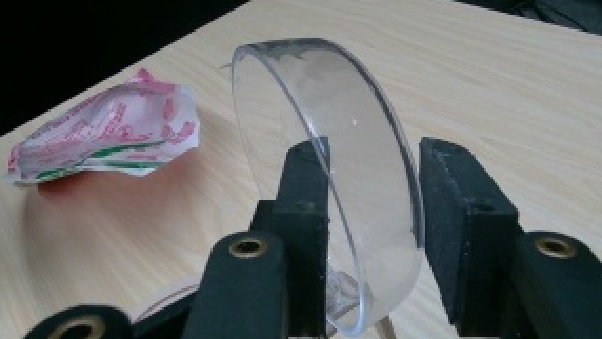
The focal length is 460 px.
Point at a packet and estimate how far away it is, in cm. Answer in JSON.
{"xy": [129, 129], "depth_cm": 33.8}
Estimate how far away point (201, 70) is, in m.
0.480
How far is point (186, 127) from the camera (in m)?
0.352
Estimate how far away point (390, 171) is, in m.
0.096
